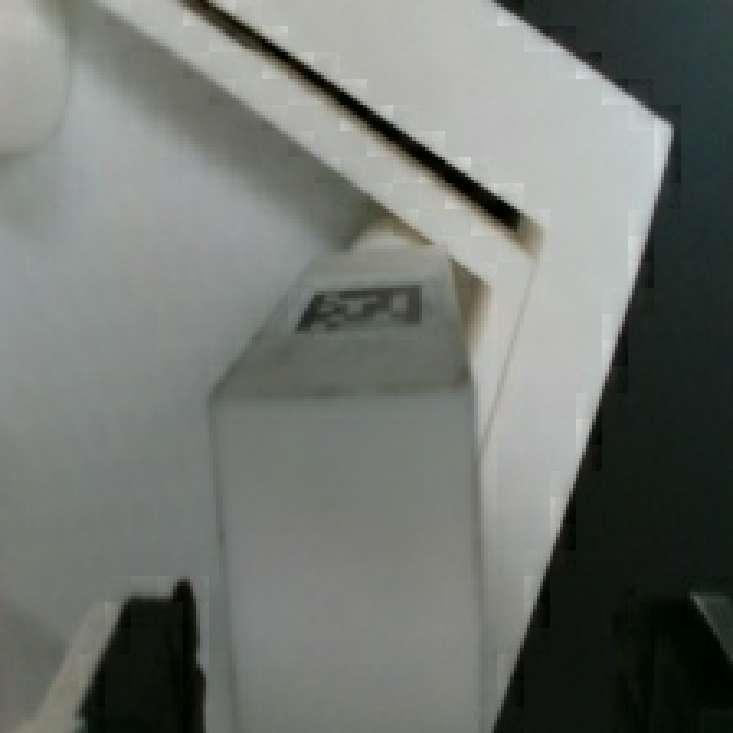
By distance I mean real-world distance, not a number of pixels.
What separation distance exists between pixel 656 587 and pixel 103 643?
0.145 metres

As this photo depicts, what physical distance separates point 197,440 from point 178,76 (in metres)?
0.059

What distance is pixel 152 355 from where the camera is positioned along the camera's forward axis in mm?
154

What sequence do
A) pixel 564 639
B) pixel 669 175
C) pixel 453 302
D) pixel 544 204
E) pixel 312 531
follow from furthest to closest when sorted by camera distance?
pixel 564 639 > pixel 669 175 > pixel 544 204 > pixel 453 302 > pixel 312 531

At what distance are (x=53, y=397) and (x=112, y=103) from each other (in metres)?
0.055

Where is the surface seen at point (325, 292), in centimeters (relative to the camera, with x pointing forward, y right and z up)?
(9.4, -0.8, 0.7)

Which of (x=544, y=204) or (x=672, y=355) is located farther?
(x=672, y=355)

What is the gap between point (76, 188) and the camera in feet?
0.488

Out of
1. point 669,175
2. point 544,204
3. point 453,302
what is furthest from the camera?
point 669,175

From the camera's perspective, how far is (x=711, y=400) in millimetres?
143

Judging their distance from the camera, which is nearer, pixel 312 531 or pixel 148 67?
pixel 312 531

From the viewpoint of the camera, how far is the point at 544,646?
0.158 meters

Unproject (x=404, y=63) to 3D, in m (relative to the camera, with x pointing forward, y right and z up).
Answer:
(0.111, 0.007, 0.036)

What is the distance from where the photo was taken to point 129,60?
14.2cm

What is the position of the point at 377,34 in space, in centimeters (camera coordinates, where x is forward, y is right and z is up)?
(11.1, 0.1, 3.9)

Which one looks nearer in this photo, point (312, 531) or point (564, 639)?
point (312, 531)

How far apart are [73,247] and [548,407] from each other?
13.4 centimetres

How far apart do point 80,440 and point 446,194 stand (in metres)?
0.121

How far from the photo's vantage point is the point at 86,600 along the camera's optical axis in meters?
0.168

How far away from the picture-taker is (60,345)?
0.513 ft

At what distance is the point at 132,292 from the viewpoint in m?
0.152

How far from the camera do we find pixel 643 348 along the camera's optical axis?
0.467ft

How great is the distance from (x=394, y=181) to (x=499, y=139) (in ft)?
0.076
